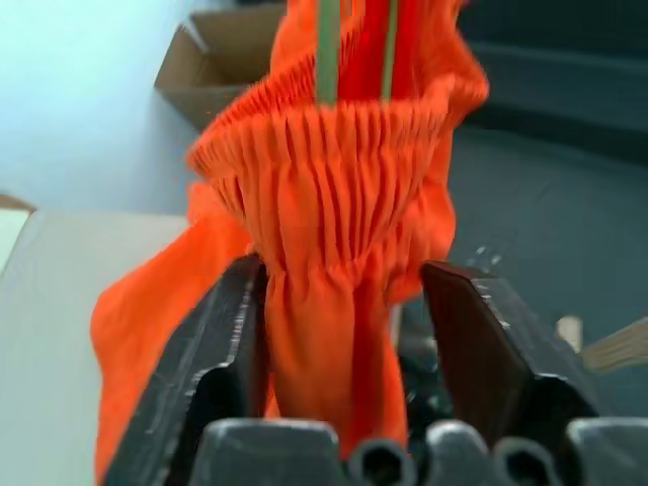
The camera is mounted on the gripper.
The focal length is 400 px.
**More than 20 centimeters between the camera and pixel (x=248, y=128)?**
No

**Estimate the distance from the camera to pixel (x=273, y=330). Report lengths in centimetres.**
7.4 centimeters

**Depth to pixel (x=322, y=411), please. Report lengths in centimetres.**
8.1 centimeters

**Given 4.1 centimeters, is pixel (x=502, y=282) nearer the camera than that?**
No

**How far is it from pixel (x=375, y=240) over to pixel (x=511, y=315)? Report lengths in centimetres.**
2.7 centimeters

